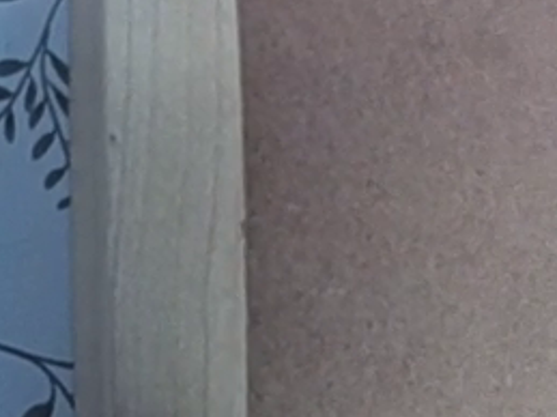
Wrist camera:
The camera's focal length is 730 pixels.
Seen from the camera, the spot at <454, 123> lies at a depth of 12.0 cm.
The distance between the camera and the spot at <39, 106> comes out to 10.6 cm.
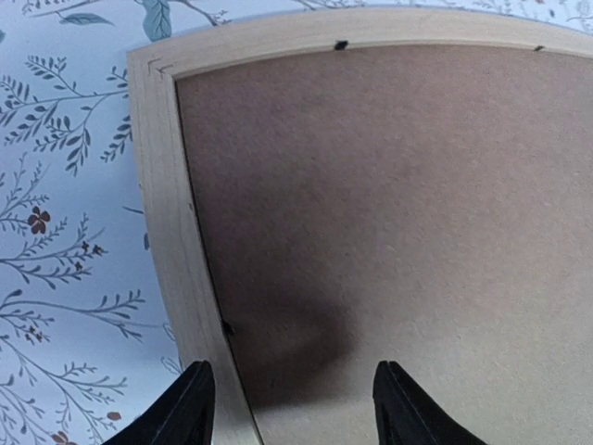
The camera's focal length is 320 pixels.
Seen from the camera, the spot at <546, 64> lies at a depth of 13.0 cm.
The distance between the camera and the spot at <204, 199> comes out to 11.3 cm.
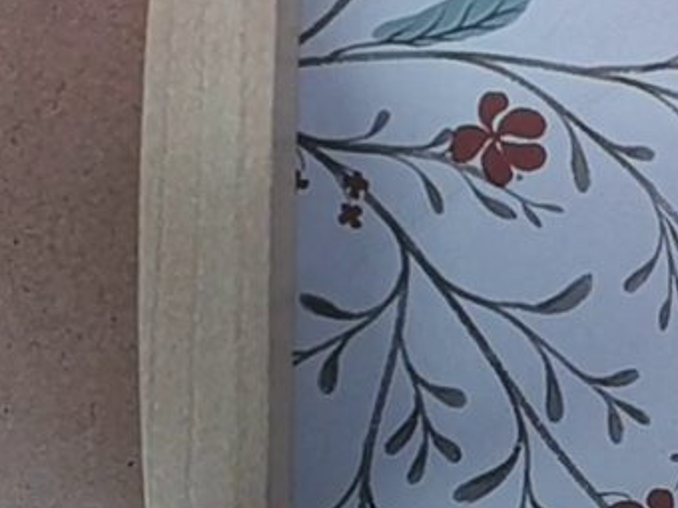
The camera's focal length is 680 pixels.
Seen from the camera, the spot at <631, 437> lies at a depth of 10.9 cm.
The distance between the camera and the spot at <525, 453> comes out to 11.0 cm.
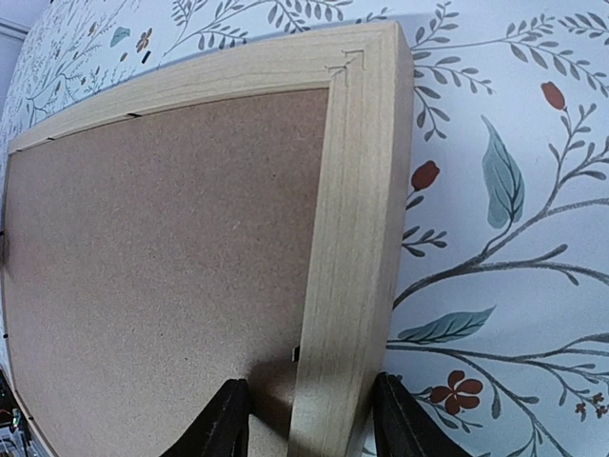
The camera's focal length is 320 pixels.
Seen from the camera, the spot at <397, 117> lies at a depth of 7.9 cm.
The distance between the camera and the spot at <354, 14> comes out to 10.4 cm.
